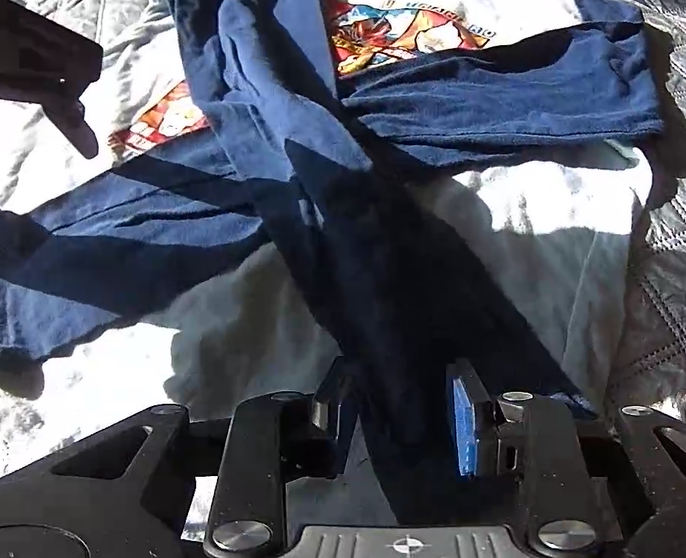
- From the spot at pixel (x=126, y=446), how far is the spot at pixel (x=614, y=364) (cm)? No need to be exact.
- 20 cm
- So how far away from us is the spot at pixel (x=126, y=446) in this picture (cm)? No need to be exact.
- 8 cm
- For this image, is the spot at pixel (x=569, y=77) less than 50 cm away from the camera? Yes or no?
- yes
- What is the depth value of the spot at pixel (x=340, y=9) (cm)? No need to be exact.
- 37 cm
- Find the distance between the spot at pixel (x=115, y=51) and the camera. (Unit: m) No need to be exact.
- 0.36 m
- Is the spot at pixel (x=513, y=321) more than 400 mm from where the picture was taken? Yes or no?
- no
